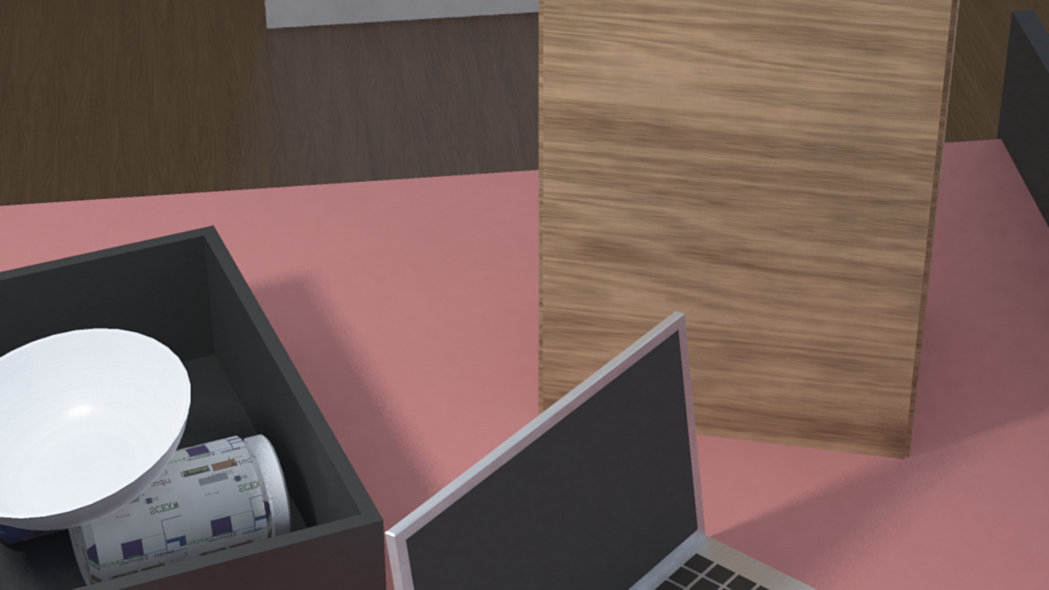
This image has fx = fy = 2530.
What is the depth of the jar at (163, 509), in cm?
182.0
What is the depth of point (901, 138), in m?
1.814
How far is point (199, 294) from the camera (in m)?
2.048
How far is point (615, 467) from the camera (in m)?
1.767
